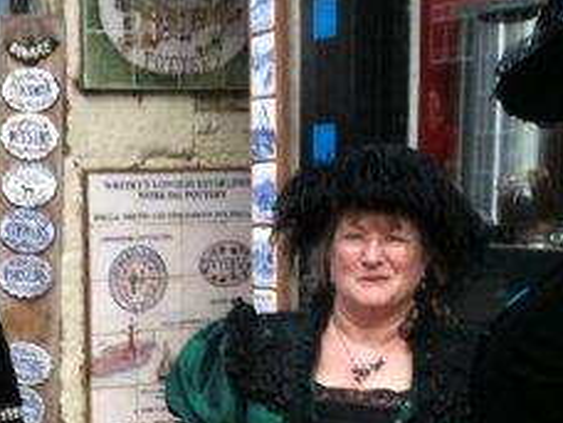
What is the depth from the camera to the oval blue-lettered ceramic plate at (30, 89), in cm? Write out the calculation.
Edges: (0, 90), (60, 90)
Real span across the view ≈ 21.5 cm
Span in pixels = 60 - 0 = 60 px
Focal length ≈ 1480 px
Distance from the camera = focal length · real span / span in pixels = 1480 · 21.5 / 60 = 530.3 cm
